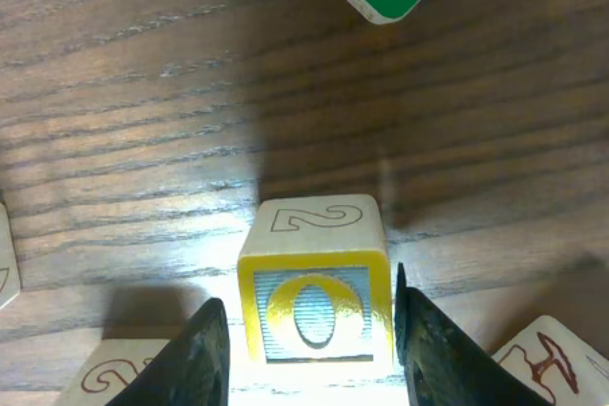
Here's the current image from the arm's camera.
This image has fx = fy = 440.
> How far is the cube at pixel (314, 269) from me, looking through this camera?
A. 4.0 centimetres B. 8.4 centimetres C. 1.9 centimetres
B
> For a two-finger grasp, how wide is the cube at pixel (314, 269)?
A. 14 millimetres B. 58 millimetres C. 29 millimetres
C
